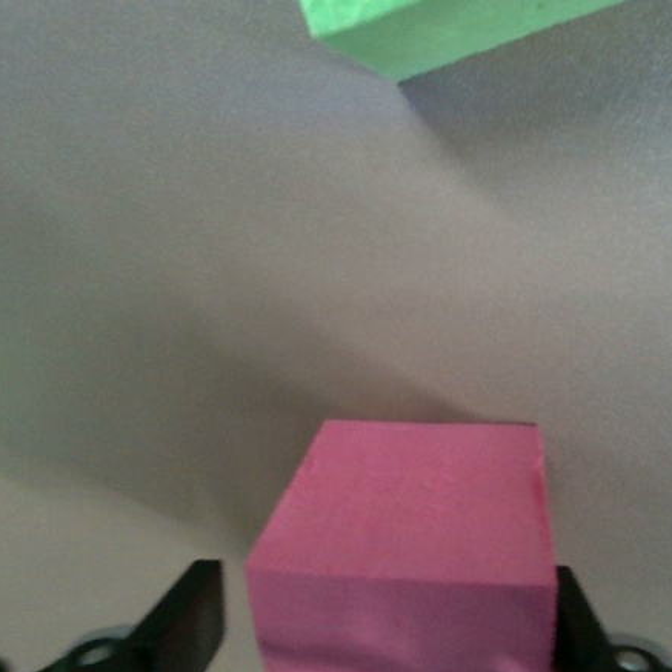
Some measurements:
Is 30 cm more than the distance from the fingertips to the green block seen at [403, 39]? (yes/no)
Yes.

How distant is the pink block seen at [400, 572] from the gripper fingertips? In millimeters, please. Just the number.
64

